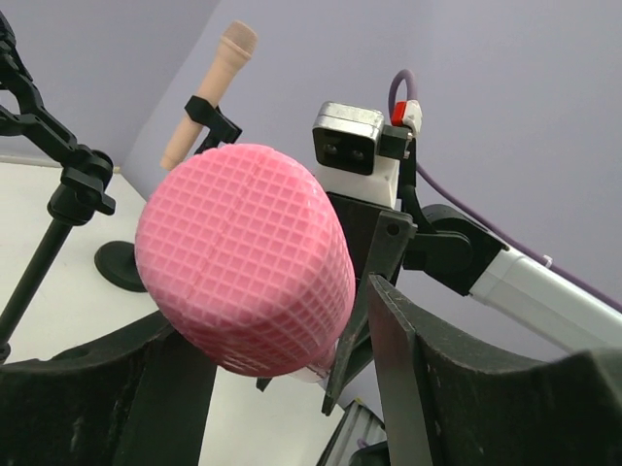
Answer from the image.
distance from the peach microphone located at (209, 92) to pixel (240, 226) ... 52.5 cm.
measured depth of pixel (339, 156) ... 25.4 cm.
the peach microphone located at (209, 92) depth ... 53.8 cm.
distance camera to pixel (36, 193) ... 62.9 cm.
depth reading for pixel (133, 381) ... 7.0 cm.
camera-to-pixel (240, 226) distance ... 7.2 cm.
